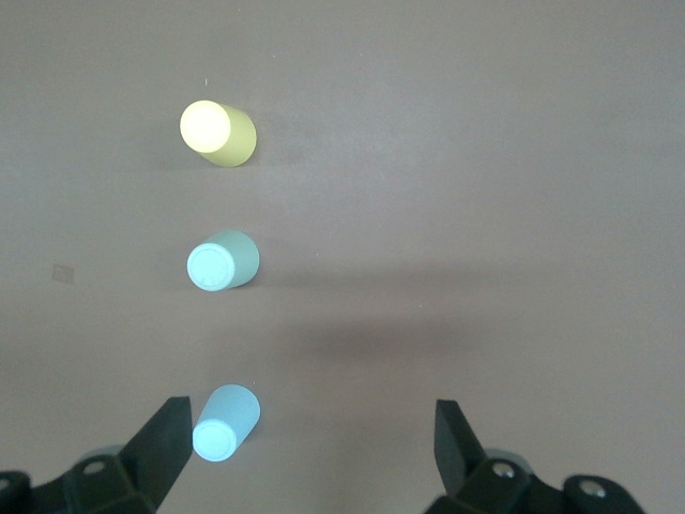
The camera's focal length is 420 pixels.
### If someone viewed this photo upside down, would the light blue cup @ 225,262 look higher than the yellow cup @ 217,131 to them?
yes

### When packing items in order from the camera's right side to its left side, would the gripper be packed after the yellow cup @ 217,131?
no

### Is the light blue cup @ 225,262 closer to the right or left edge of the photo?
left

